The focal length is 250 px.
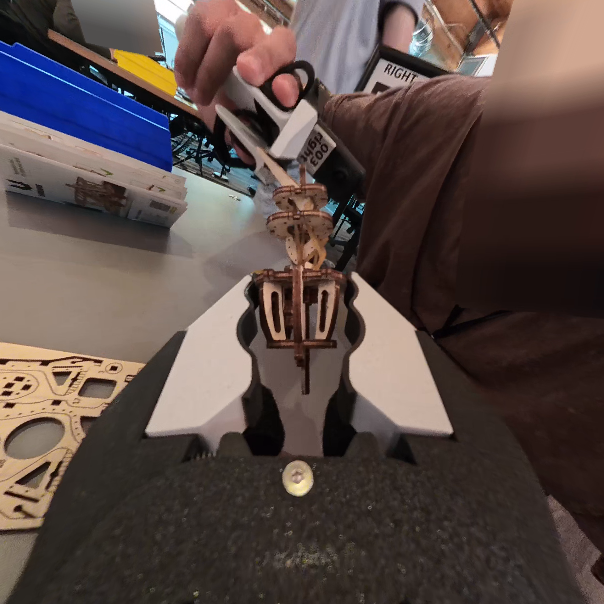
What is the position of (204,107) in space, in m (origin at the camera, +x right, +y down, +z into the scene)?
(-0.084, -0.167, 0.218)

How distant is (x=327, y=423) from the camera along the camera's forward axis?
0.219 m

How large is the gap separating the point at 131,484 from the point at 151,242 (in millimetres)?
337

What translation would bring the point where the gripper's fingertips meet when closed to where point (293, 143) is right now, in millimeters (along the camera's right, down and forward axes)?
(-6, -83, 3)

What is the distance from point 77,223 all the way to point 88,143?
0.086 meters

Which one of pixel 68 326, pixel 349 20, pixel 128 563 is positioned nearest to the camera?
pixel 128 563

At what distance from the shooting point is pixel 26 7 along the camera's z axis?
1.223m

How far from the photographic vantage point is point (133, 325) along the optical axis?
213 millimetres

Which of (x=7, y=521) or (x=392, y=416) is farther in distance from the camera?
(x=7, y=521)

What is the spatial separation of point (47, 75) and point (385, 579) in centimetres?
61.1

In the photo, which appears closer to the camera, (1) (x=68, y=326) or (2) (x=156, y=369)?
(2) (x=156, y=369)

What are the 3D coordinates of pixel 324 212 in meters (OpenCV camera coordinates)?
(0.011, -0.045, 0.127)

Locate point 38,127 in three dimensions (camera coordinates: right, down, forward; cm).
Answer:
(-25.5, -16.9, 24.5)

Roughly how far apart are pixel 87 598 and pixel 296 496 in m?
0.033

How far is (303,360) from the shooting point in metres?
0.111

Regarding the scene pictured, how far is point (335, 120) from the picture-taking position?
40.5cm

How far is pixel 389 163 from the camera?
0.382 meters

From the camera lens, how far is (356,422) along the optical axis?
73mm

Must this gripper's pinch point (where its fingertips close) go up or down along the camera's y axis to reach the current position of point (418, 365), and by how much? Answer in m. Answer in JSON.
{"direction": "down", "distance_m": 0.034}

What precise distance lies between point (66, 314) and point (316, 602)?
243mm

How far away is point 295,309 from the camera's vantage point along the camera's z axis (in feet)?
0.357

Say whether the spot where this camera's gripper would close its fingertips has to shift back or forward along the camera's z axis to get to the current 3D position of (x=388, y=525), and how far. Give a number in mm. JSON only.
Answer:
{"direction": "back", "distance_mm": 109}

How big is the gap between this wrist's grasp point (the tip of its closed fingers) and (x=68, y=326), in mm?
178

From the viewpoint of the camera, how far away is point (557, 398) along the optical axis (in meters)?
0.268

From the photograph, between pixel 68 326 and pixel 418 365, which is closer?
pixel 418 365

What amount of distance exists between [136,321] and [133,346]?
30 mm

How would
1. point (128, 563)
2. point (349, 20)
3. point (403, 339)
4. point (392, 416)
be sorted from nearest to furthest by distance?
point (128, 563) < point (392, 416) < point (403, 339) < point (349, 20)
